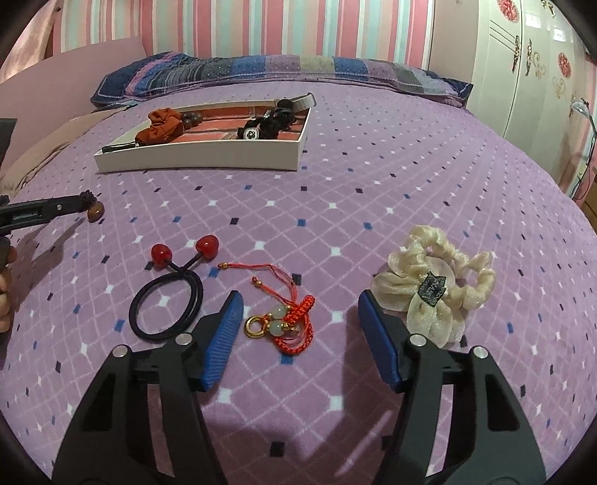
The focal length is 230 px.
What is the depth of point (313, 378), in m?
0.097
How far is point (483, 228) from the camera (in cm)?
18.5
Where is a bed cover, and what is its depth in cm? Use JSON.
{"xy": [373, 179], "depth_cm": 23.6}
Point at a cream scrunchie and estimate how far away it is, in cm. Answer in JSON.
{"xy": [440, 284], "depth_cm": 11.3}
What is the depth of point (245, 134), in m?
0.296
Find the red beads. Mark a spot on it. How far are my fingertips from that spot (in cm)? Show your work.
Where the fingertips would meet: pixel (299, 301), depth: about 12.9 cm
Red beads: pixel (207, 246), depth: about 14.3 cm
Forward = object depth - fingertip depth = 14.3 - 12.9 = 1.4 cm
Right of the fingertips: about -6.0 cm
Down from the fingertips: about -3.0 cm
Total distance = sqrt(forward^2 + right^2 + down^2) = sqrt(1.4^2 + (-6.0)^2 + (-3.0)^2) = 6.9 cm
